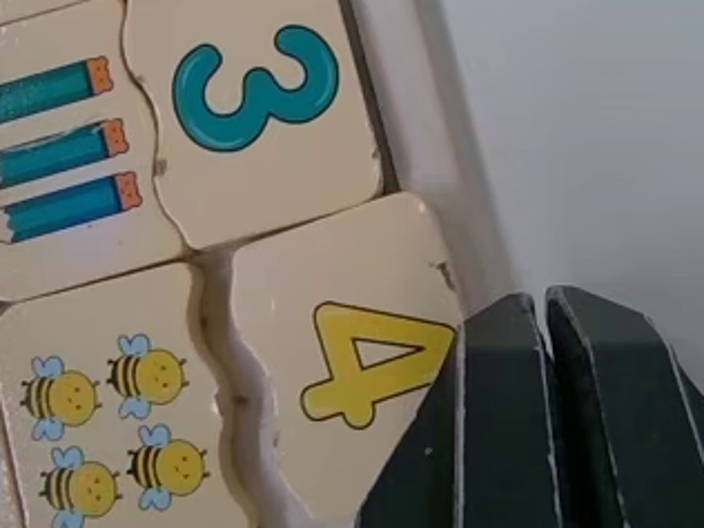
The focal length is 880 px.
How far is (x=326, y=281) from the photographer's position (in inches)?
4.50

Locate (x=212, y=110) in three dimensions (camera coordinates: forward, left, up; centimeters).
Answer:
(11.8, 1.8, 2.0)

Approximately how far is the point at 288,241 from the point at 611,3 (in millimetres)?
55

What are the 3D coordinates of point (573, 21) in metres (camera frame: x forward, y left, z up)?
(0.116, -0.031, 0.034)

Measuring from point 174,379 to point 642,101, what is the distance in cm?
7.3

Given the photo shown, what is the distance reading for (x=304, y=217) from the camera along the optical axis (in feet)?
0.380

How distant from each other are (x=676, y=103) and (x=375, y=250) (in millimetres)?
46

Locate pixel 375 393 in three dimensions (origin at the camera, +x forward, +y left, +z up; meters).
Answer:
(0.112, -0.004, -0.016)

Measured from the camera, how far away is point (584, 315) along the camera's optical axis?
0.310ft

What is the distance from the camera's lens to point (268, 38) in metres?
0.118

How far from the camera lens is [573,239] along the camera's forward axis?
113 mm

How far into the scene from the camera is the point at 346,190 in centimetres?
11.6

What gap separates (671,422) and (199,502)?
0.068 meters

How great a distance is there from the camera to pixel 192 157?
11.8cm

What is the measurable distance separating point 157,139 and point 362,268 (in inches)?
1.30

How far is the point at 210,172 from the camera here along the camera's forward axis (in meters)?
0.117

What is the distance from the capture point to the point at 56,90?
0.122 metres
